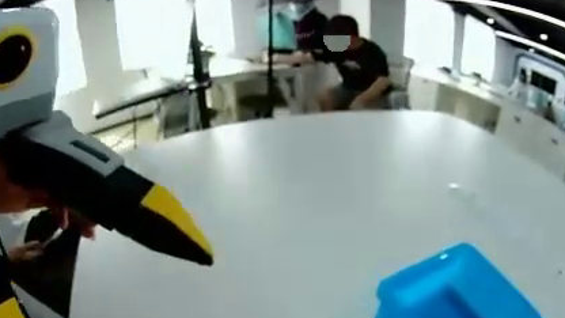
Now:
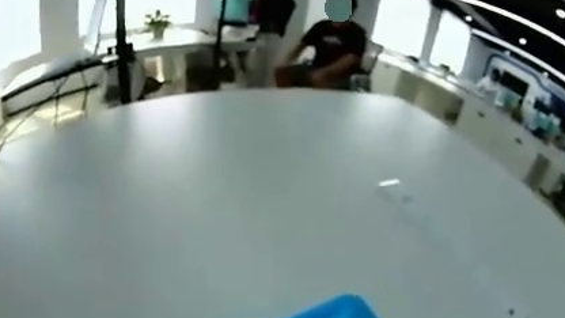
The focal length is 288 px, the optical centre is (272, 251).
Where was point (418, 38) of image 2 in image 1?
[448, 48]
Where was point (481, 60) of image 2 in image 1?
[509, 62]
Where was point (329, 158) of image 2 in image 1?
[410, 168]
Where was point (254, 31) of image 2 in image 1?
[298, 57]
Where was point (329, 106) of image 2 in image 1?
[394, 126]
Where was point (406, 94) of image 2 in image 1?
[447, 108]
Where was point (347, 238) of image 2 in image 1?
[439, 224]
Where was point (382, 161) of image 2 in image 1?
[448, 168]
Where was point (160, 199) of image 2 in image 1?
[297, 199]
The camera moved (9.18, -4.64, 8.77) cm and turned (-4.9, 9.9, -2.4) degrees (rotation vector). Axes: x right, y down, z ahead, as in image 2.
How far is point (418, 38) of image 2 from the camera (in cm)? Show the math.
Match in image 1: (448, 48)
Lens distortion: too large to triangulate
Estimated depth ≈ 326.7 cm
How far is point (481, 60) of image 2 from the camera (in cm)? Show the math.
Match in image 1: (509, 62)
Lens distortion: too large to triangulate
Estimated depth ≈ 336.0 cm
